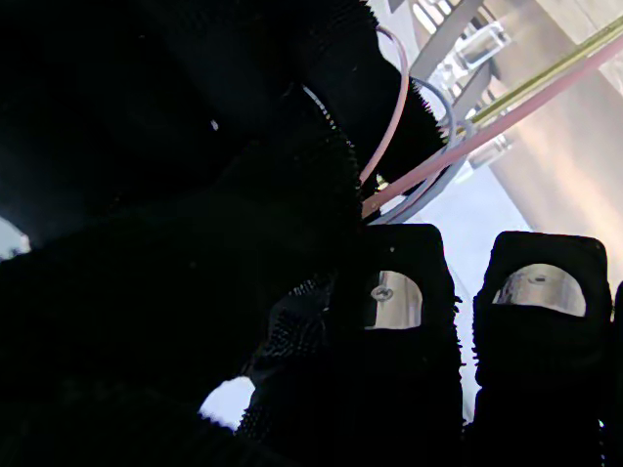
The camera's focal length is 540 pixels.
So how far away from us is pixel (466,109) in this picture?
53.4 centimetres.
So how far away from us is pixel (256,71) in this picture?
10.6 centimetres.
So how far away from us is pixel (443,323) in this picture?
8.1 centimetres.
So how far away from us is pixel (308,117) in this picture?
11.3 centimetres.
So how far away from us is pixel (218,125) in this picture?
11.2 centimetres.
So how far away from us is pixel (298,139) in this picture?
9.2 centimetres.
